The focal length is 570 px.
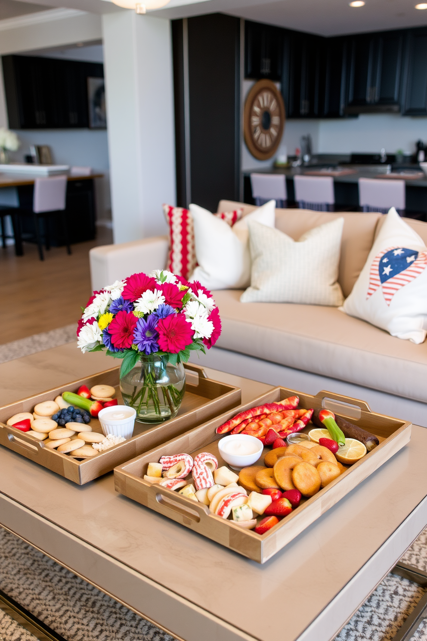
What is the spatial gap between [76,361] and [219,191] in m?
3.46

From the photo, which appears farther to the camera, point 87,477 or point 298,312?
point 298,312

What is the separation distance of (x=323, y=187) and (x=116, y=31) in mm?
1975

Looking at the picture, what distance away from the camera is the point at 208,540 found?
3.76 feet

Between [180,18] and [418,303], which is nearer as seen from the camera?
[418,303]

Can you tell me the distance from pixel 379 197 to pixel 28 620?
12.1ft

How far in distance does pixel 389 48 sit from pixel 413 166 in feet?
4.15

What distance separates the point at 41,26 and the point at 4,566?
5961 millimetres

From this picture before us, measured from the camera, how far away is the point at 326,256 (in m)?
2.65

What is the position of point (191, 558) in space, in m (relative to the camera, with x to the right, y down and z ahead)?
(-0.04, 0.45, 1.09)

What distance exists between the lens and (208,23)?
4.76 metres

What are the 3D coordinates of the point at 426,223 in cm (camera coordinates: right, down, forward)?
(96, -44, 260)

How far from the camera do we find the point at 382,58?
20.2ft

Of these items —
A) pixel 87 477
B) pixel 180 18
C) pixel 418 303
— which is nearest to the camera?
pixel 87 477

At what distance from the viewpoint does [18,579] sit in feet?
5.53

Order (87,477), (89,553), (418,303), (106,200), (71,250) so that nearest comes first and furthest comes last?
(89,553) → (87,477) → (418,303) → (71,250) → (106,200)

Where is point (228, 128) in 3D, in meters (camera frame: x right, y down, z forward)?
(0.13, -1.75, 5.21)

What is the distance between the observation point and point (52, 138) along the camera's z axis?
8.23 m

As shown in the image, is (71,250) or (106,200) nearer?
(71,250)

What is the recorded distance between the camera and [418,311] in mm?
2244

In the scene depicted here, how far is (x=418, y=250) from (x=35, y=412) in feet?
5.32

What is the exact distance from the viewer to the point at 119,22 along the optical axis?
14.1 feet

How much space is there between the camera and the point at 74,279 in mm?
5352
